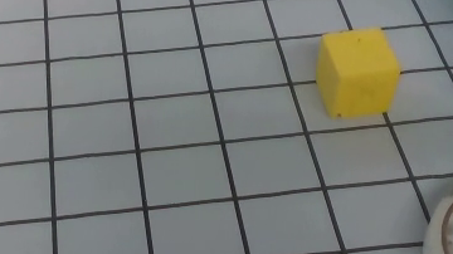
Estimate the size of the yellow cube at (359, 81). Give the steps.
Real span ≈ 5.2 cm
Edge pixels: (353, 30), (363, 115)
Span in the image = √((363 − 353)² + (115 − 30)²) = 86 px
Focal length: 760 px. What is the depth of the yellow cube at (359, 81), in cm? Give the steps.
Distance = focal length × real span / span in the image = 760 × 5.2 / 86 = 46.0 cm
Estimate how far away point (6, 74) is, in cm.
50.6
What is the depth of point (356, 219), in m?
0.425
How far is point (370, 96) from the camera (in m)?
0.463
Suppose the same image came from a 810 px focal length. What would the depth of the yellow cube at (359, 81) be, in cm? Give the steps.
Distance = focal length × real span / span in the image = 810 × 5.2 / 86 = 49.0 cm
